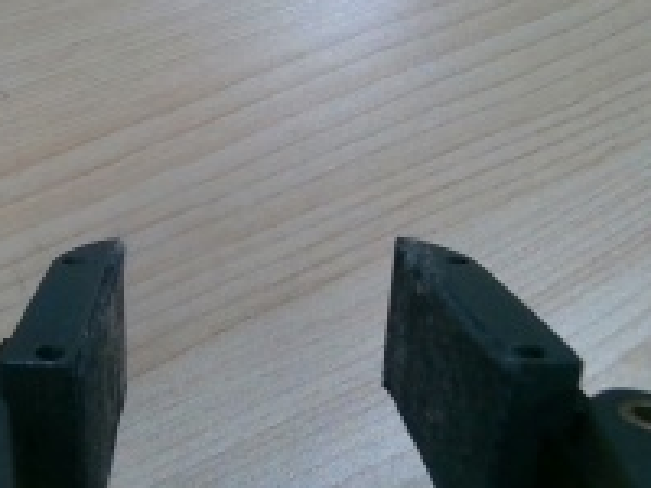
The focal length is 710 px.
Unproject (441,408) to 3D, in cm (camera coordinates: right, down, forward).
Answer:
(1.4, 2.0, 9.1)

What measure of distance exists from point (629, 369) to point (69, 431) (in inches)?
5.19

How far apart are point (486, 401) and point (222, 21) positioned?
0.600 ft

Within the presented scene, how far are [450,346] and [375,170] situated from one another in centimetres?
11.2

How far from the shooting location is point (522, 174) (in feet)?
0.652

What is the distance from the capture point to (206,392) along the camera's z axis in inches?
6.04

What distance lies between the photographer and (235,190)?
0.189 metres

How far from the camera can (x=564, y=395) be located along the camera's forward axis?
0.077 metres

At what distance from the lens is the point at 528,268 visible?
0.593ft

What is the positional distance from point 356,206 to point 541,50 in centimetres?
8.5

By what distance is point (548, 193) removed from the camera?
0.642ft

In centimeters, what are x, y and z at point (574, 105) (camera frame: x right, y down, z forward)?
(6.8, -3.9, 21.6)

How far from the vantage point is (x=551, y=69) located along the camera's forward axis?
0.225 metres

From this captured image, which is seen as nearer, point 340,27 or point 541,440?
point 541,440

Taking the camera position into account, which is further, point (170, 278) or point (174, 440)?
point (170, 278)

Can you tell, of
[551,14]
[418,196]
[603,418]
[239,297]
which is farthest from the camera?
[551,14]

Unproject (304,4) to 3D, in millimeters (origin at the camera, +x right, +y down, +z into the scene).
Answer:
(-8, -79, 238)

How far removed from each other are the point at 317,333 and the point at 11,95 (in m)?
0.122

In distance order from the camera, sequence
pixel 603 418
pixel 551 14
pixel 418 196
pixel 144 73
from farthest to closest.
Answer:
pixel 551 14 > pixel 144 73 > pixel 418 196 > pixel 603 418

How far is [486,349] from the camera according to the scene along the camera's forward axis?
0.262 ft

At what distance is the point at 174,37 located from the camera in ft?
0.740
